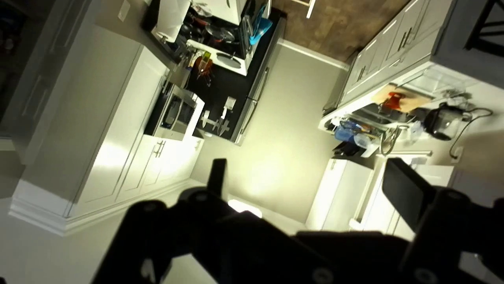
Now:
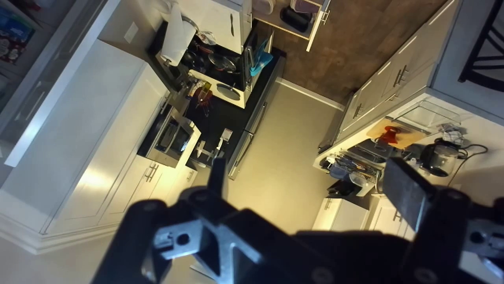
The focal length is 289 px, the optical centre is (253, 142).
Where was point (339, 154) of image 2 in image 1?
[343, 117]
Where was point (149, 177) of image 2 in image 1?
[157, 153]
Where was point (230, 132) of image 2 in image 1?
[233, 100]
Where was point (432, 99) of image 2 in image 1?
[436, 67]
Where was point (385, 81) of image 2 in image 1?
[390, 42]
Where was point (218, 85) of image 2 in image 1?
[218, 54]
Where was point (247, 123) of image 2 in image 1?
[250, 90]
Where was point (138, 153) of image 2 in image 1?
[144, 132]
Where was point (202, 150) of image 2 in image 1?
[207, 120]
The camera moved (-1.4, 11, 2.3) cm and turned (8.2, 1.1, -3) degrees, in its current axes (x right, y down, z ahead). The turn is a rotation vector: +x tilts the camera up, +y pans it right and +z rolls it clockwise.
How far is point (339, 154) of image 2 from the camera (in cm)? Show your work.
In image 1: (343, 117)
Lens distortion: small
With the camera's turn undone = (343, 117) rotated by (-8.2, -1.1, 3) degrees = (337, 163)
Parallax in y = 163 - 154 = 9 px, too small to triangulate
Depth by eye ~ 368.8 cm
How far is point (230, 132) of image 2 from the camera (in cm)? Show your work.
In image 1: (233, 100)
Lens distortion: small
With the camera's turn undone = (233, 100) rotated by (-8.2, -1.1, 3) degrees = (229, 140)
Parallax in y = 140 - 132 = 8 px, too small to triangulate
Depth by eye ~ 366.5 cm
